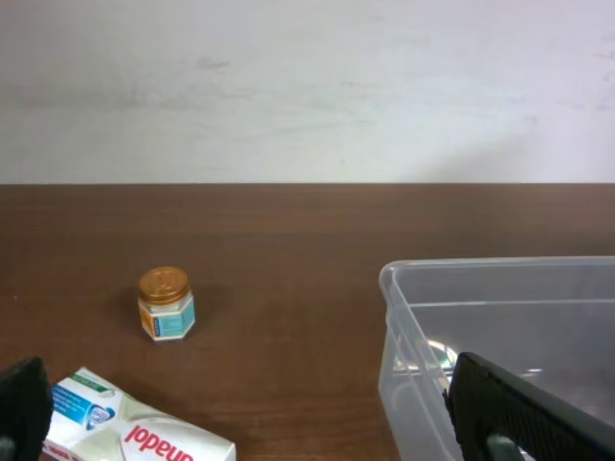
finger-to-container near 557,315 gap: 288 mm
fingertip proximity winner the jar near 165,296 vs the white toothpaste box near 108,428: The white toothpaste box
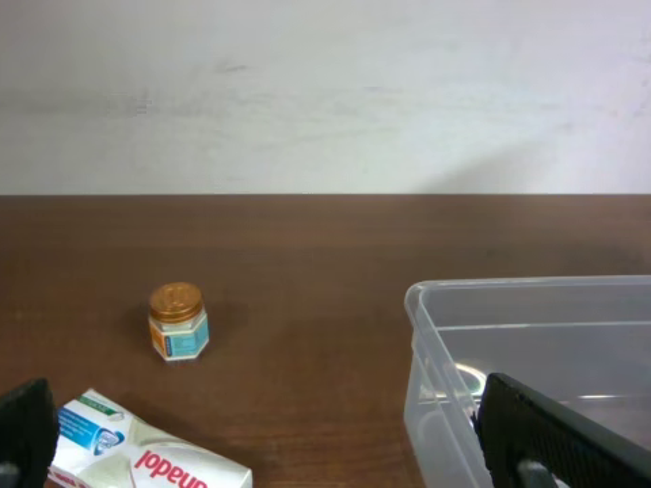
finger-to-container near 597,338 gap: 292 mm
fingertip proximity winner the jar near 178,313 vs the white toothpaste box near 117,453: The white toothpaste box
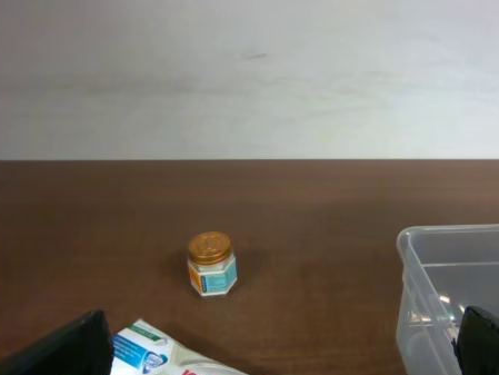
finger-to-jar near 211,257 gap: 239 mm
